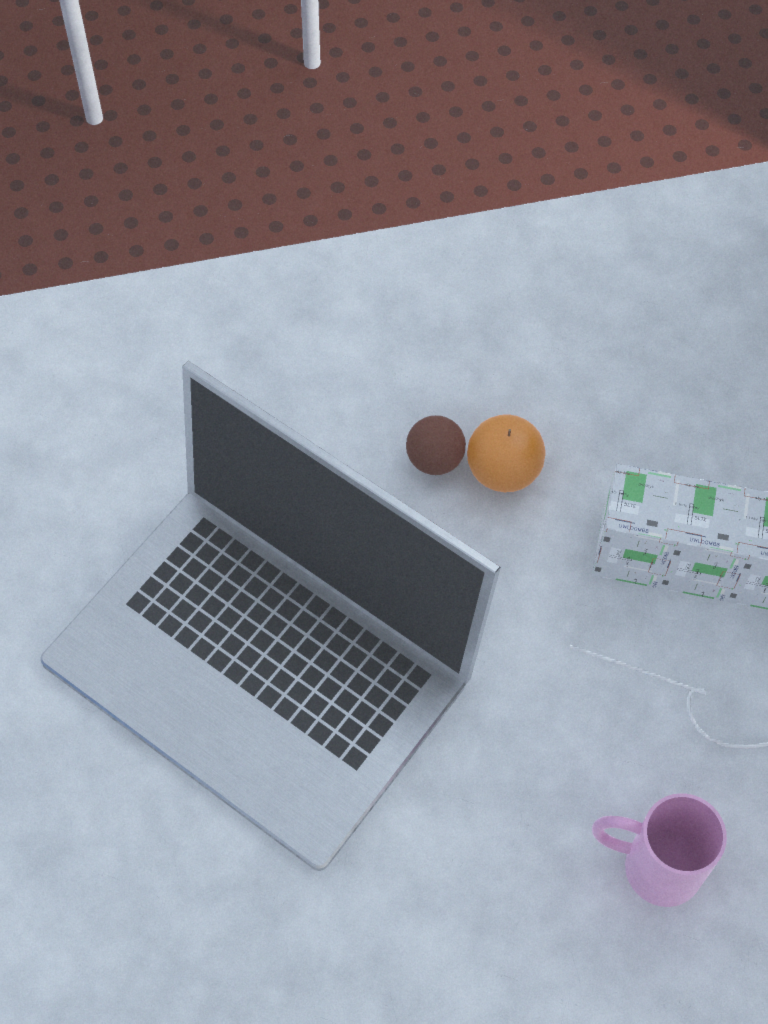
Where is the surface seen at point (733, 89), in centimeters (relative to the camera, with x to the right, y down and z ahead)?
(59.0, -71.3, 278.8)

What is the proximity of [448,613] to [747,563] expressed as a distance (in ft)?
0.89

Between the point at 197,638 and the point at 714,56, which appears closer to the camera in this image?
the point at 197,638

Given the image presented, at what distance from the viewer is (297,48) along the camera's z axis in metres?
2.82

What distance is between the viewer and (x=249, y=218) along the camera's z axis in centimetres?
265.5

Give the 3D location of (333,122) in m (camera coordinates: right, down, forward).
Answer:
(-0.084, -0.648, 2.747)

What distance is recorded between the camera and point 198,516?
154.4 centimetres

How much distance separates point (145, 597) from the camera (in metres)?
1.50

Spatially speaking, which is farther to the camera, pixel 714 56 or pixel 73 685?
pixel 714 56

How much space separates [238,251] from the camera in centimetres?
262.5

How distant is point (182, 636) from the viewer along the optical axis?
1.49 m

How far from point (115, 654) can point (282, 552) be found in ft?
0.58

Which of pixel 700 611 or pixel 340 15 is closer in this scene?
pixel 700 611

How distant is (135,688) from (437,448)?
0.35 meters

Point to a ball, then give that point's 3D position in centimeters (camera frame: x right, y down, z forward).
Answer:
(435, 445), at (4.8, -6.2, 153.5)

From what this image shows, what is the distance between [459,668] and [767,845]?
0.998 feet

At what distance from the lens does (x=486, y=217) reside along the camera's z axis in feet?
5.65

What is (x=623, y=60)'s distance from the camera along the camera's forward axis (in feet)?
9.23
